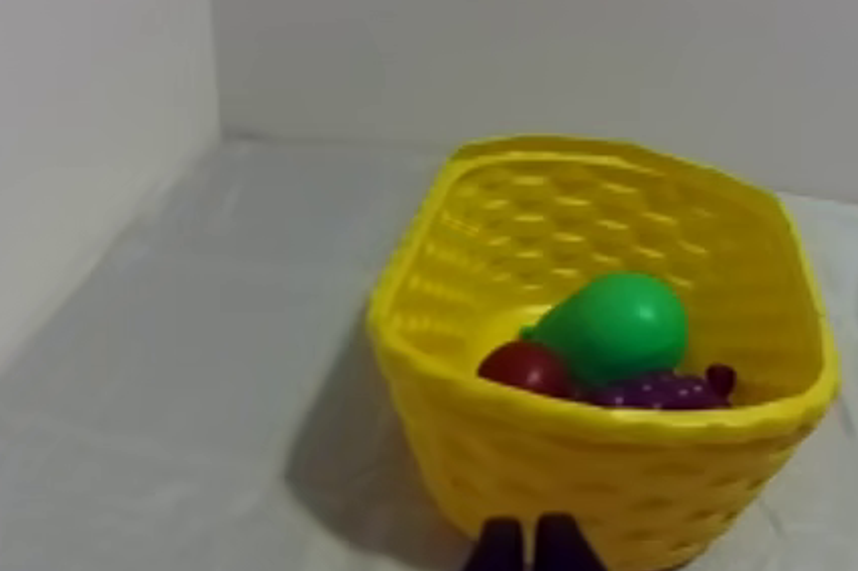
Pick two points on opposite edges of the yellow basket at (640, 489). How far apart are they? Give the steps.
True size: about 18.2 cm
Edges: (375, 290), (822, 415)
Size in the image = sqrt((822 - 375)^2 + (415 - 290)^2) = 464 px
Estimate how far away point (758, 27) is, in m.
0.59
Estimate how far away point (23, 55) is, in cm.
38.8
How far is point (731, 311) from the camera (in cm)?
42.5
